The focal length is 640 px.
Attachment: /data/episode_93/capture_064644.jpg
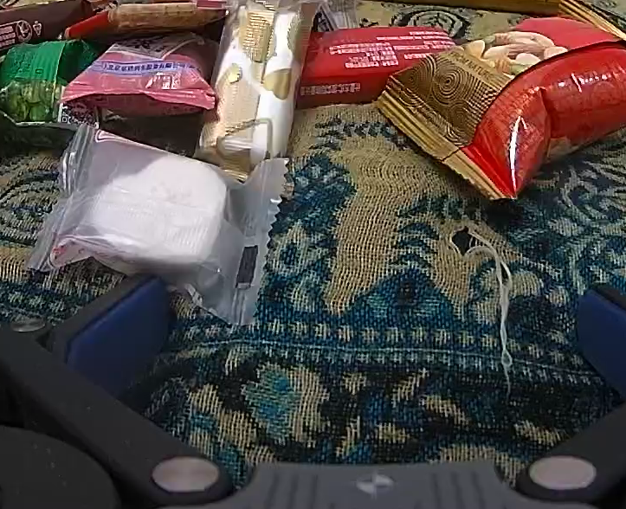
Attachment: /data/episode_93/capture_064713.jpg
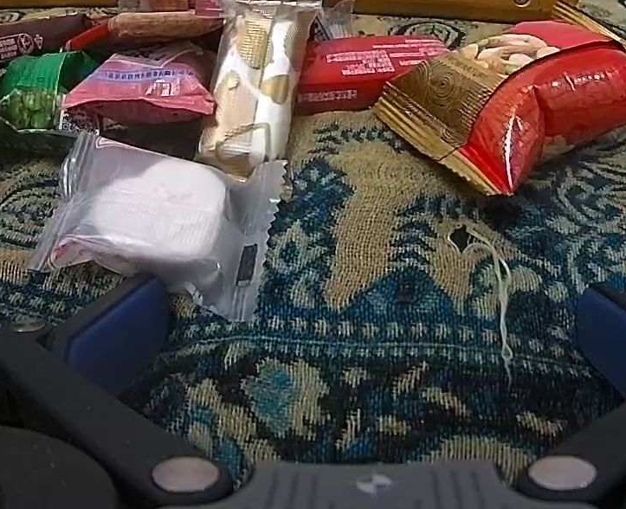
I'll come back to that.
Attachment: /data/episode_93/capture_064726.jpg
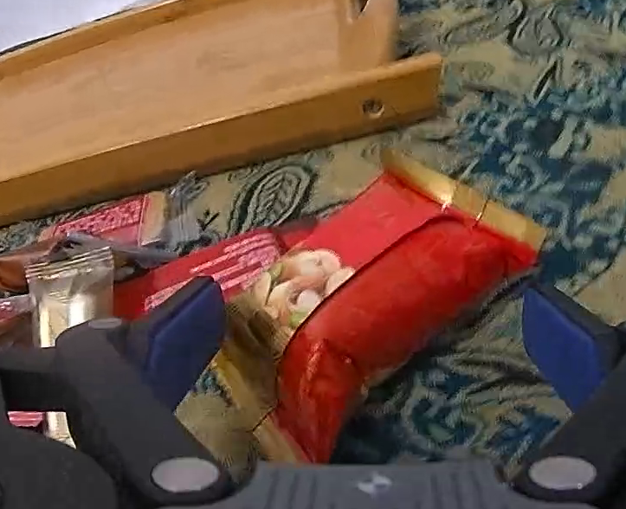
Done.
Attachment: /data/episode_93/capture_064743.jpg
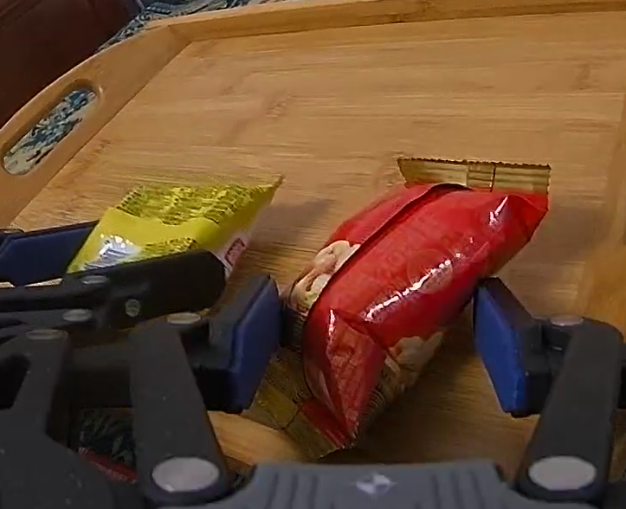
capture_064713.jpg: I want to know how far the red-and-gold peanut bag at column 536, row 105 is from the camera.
16.8 centimetres
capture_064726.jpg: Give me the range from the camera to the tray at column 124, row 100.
36.7 centimetres
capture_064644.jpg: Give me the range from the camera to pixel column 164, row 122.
18.8 centimetres
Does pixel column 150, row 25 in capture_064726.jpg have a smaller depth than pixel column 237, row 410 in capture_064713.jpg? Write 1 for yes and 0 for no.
0
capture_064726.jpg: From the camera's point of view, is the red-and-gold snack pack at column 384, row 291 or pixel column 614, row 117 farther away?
pixel column 614, row 117
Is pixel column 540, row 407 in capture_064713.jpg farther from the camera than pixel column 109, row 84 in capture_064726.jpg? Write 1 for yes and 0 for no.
0
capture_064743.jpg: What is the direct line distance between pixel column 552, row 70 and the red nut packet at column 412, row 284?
16.6 centimetres
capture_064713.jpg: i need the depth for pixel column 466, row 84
17.8 centimetres
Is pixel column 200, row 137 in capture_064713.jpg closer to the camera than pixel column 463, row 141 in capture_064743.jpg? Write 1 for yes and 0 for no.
1
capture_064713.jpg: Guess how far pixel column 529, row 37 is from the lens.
18.2 centimetres
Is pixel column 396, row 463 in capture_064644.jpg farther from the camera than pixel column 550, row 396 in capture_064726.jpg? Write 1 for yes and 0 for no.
0
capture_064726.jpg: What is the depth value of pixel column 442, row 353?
18.0 centimetres
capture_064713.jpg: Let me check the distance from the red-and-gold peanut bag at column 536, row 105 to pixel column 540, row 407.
8.4 centimetres
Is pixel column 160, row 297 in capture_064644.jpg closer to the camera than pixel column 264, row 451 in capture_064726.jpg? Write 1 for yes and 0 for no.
1
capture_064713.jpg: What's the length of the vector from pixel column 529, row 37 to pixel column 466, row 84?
2.8 centimetres
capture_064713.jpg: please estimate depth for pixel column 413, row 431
13.1 centimetres
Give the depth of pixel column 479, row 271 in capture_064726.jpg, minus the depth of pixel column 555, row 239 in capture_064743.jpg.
-2.8 centimetres
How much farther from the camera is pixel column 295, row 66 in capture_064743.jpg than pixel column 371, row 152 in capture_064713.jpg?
14.6 centimetres
